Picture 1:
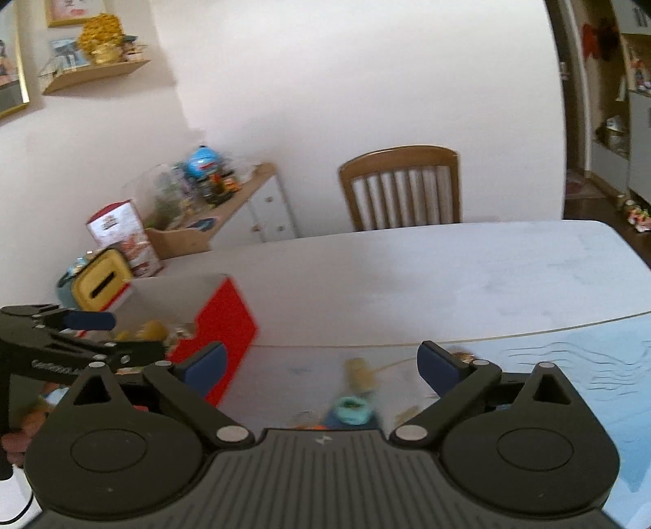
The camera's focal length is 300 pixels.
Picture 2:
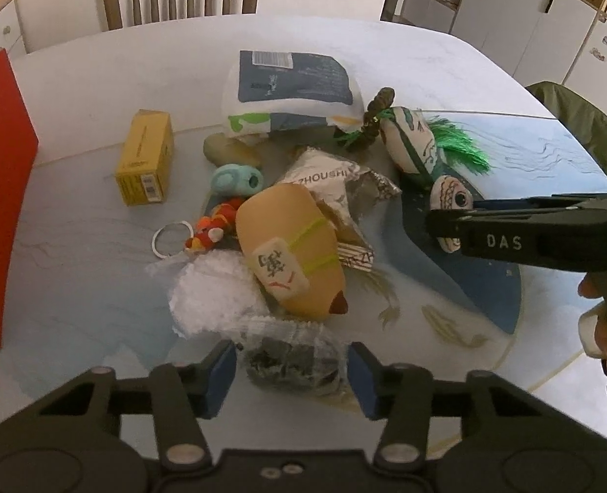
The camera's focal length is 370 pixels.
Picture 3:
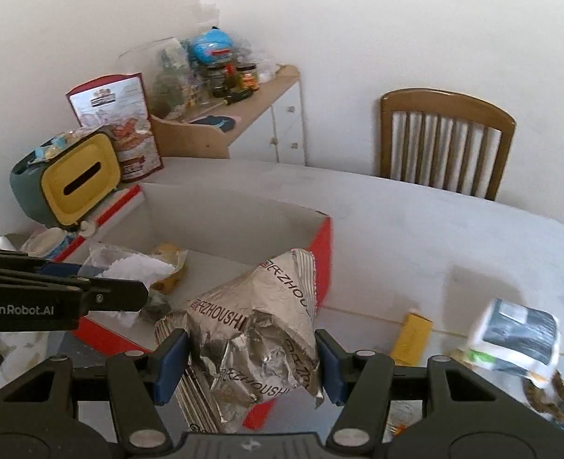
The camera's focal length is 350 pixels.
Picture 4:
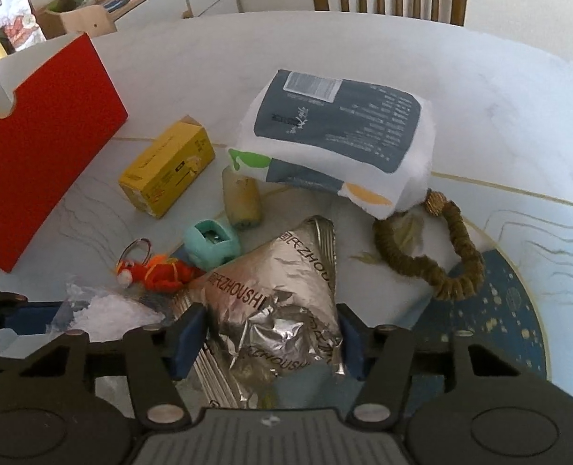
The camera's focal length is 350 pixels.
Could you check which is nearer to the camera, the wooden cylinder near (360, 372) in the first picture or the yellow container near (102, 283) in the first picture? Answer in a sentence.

I'd say the wooden cylinder.

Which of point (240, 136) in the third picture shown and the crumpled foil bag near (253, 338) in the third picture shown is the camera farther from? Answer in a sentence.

My answer is point (240, 136) in the third picture shown.

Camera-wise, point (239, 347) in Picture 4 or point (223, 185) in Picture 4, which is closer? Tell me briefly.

Should be point (239, 347) in Picture 4.

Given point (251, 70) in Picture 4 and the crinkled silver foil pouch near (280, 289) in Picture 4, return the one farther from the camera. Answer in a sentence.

That would be point (251, 70) in Picture 4.

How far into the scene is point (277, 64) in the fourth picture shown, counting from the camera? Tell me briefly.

33.4 cm or so.

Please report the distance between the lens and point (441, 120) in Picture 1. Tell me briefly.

Depth: 96.5 cm.

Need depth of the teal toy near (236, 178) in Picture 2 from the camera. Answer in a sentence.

I'd say 22.0 cm.

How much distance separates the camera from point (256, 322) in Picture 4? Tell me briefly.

11.9 cm from the camera.

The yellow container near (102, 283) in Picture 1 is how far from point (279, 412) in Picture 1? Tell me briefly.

56.7 cm or so.

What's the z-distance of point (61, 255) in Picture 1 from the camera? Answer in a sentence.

Its depth is about 61.1 cm.

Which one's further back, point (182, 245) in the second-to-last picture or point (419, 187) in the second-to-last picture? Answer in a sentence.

Point (419, 187) in the second-to-last picture is the farther one.

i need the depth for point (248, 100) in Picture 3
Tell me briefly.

Somewhere near 92.3 cm.

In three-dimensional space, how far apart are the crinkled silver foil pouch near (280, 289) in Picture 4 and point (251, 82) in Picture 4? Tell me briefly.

Just about 25.8 cm.

